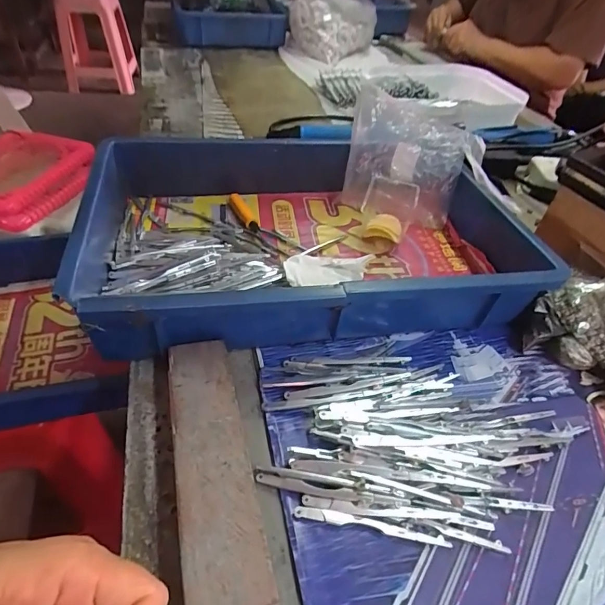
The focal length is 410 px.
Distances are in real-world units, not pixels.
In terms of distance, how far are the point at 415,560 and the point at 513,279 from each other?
0.233m

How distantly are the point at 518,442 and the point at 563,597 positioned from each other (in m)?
0.099

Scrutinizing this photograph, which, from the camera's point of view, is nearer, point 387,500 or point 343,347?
point 387,500

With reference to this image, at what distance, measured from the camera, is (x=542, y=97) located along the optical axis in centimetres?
114.3

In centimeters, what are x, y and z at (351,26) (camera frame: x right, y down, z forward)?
(12.3, -69.7, 104.2)

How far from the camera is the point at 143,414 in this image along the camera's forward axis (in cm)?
31.9

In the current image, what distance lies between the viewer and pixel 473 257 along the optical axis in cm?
48.1

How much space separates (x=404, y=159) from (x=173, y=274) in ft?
1.062

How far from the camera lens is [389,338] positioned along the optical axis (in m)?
0.399

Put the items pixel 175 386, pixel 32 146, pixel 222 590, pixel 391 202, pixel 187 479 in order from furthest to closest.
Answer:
1. pixel 32 146
2. pixel 391 202
3. pixel 175 386
4. pixel 187 479
5. pixel 222 590

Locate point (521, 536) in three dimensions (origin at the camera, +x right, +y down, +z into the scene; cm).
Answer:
(14.9, 15.9, 28.3)

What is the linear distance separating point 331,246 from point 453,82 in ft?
2.105

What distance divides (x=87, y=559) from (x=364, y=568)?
16.3 centimetres

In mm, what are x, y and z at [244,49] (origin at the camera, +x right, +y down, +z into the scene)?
(-162, -710, 1158)

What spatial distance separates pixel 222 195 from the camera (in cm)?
53.9

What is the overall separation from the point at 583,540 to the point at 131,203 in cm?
54.2

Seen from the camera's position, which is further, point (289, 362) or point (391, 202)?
point (391, 202)

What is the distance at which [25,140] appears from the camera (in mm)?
1081

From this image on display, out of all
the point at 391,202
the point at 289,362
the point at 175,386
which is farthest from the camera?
the point at 391,202

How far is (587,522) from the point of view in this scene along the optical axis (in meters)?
0.295

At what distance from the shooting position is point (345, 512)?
276 millimetres

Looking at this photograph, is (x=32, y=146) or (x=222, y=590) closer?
(x=222, y=590)

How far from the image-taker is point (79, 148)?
3.418 ft
